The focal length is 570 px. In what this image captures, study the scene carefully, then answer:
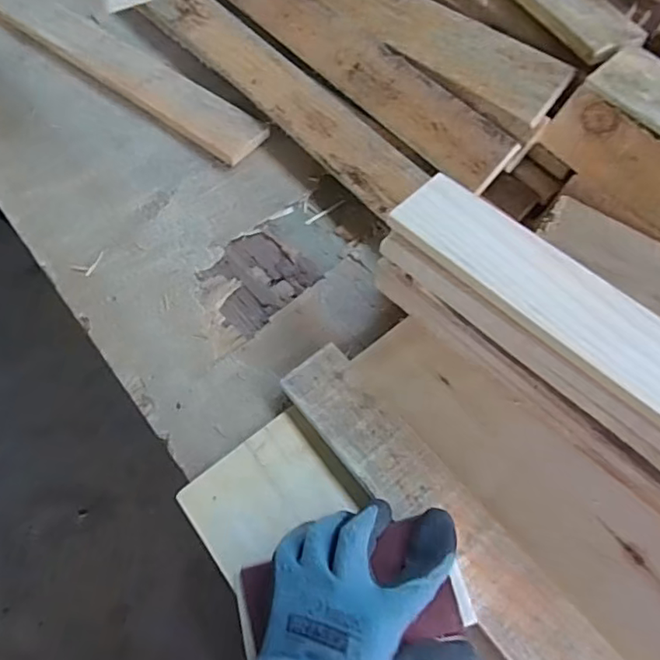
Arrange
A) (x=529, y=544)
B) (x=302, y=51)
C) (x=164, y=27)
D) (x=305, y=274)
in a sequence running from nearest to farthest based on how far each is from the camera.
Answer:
(x=529, y=544) → (x=305, y=274) → (x=302, y=51) → (x=164, y=27)

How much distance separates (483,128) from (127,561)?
36.73 inches

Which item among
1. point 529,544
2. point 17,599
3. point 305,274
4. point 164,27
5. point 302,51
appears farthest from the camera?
point 17,599

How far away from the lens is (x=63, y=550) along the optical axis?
41.21 inches

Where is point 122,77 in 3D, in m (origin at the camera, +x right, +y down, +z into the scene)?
(-0.254, -0.310, 0.657)

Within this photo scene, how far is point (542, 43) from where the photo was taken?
0.518m

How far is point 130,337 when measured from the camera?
0.528 metres

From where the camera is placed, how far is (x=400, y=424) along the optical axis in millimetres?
464

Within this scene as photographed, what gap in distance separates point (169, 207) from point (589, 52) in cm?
42.8

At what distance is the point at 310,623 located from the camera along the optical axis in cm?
35.2

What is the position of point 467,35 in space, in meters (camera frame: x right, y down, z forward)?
(0.133, -0.290, 0.540)

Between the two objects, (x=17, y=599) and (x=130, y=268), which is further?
(x=17, y=599)

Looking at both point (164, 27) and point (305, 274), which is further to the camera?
point (164, 27)

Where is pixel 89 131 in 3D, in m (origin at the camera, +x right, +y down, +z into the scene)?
(-0.285, -0.235, 0.638)

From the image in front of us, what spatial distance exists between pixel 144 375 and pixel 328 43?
40.3cm

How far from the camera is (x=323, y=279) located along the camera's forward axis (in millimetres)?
550

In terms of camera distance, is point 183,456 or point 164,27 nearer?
point 183,456

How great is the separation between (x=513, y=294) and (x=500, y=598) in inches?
8.23

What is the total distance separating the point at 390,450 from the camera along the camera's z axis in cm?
45.4

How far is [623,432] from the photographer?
39.4cm

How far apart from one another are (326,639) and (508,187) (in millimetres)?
415

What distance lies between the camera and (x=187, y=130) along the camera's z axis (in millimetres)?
623

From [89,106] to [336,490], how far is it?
1.744 ft
